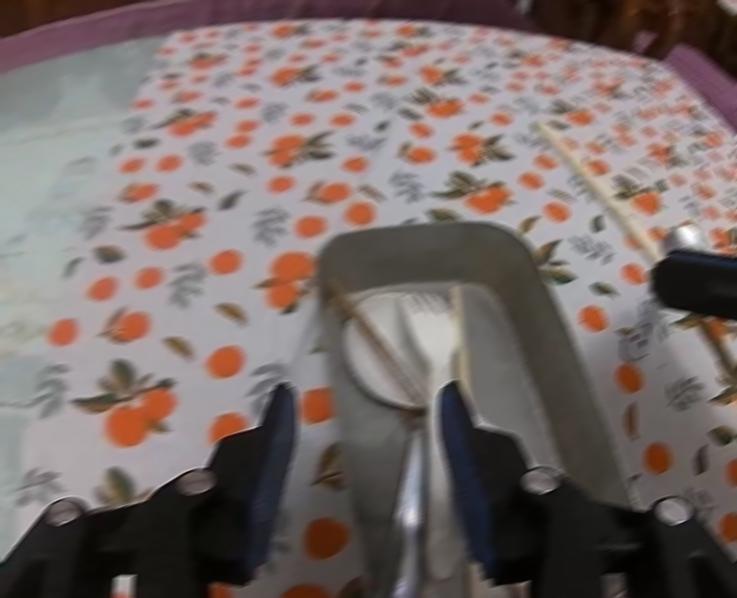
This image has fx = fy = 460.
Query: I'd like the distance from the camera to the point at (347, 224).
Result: 32.0cm
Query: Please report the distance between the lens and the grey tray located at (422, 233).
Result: 25.4cm
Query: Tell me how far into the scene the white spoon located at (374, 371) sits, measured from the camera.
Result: 22.4cm
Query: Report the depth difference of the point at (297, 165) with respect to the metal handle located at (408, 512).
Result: 14.7cm
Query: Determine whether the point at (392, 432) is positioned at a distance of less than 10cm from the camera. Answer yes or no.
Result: no
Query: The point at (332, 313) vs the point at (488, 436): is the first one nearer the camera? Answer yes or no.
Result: no
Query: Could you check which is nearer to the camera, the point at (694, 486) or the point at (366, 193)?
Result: the point at (694, 486)
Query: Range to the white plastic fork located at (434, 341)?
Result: 23.4cm
